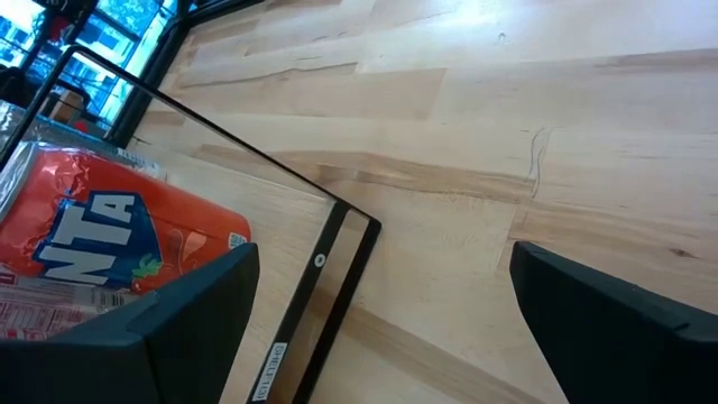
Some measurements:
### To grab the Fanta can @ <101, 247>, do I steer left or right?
It's left for the Fanta can @ <101, 247>.

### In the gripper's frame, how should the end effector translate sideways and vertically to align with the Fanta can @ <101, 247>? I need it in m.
You'd move 0.135 m left and 0.026 m down.

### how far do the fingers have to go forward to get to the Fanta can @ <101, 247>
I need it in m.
0.060 m.

